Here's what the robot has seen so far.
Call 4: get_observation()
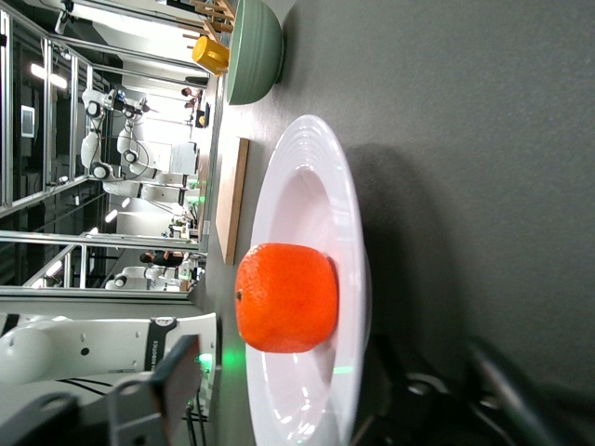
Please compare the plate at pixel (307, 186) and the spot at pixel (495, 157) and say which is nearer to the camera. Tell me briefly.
That would be the spot at pixel (495, 157).
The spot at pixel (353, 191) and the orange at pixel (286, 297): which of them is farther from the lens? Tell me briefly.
The orange at pixel (286, 297) lies farther out.
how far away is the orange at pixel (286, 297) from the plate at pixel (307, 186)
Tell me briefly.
I get 86 millimetres.
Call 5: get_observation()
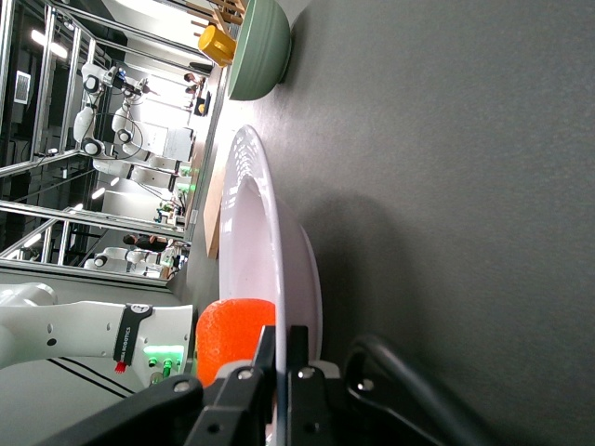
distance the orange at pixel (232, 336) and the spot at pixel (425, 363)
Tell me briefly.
That's roughly 95 millimetres.
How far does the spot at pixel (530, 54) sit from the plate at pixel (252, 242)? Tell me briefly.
About 217 millimetres.
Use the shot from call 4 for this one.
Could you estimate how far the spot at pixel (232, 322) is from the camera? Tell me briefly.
I'd say 626 millimetres.
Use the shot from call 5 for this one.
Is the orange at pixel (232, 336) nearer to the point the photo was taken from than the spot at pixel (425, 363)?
nope
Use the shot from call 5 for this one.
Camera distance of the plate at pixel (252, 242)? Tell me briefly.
It's about 287 millimetres away.
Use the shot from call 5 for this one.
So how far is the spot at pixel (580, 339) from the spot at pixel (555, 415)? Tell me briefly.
About 20 millimetres.
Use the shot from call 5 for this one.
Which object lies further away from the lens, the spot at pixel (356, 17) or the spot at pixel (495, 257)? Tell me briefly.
Probably the spot at pixel (356, 17).
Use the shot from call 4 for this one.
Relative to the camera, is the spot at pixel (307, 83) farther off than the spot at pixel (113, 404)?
yep
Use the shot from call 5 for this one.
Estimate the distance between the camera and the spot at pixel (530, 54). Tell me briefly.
Roughly 115 millimetres.
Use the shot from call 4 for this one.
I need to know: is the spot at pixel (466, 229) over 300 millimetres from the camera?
nope
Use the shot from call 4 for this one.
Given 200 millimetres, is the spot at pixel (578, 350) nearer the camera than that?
yep
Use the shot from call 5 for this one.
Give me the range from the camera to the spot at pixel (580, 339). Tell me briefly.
86 millimetres.
